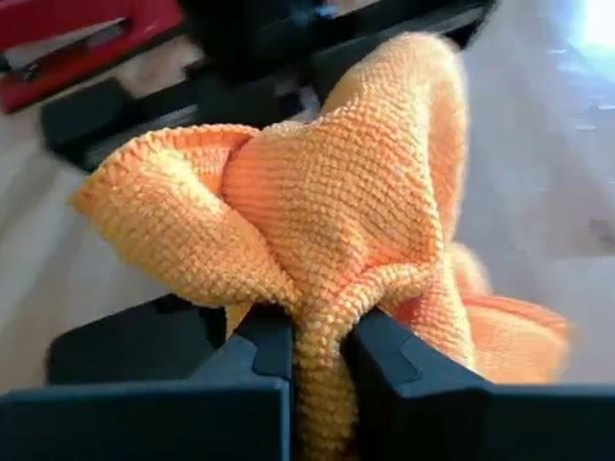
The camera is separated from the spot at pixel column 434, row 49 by 10.1 cm.
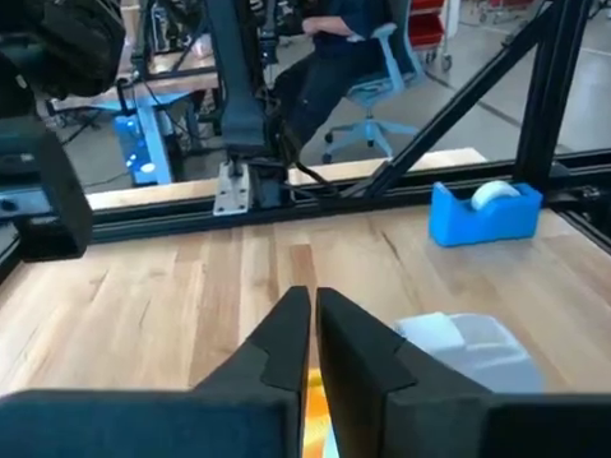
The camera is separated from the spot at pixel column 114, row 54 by 26.6 cm.
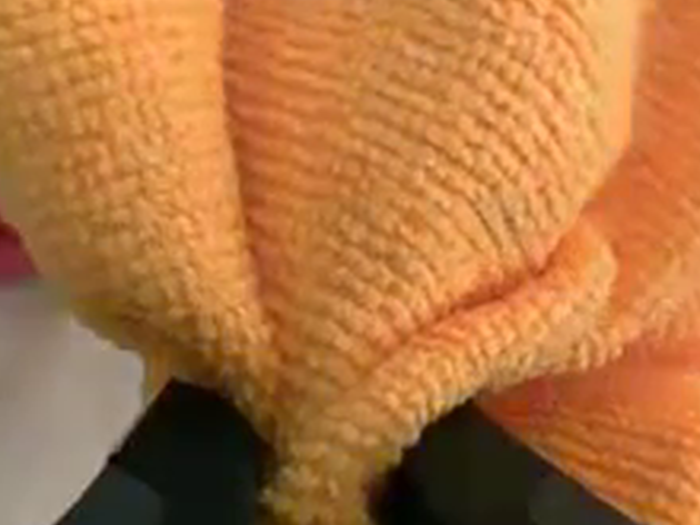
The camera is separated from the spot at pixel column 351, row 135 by 8.6 cm.
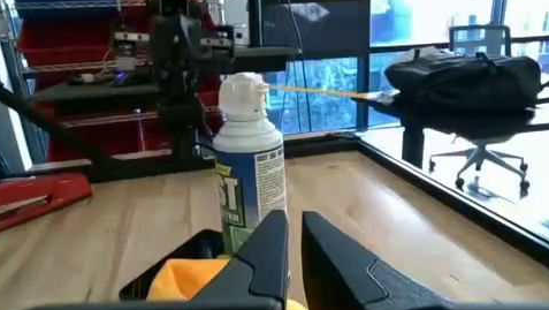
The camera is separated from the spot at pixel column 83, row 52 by 206.4 cm.
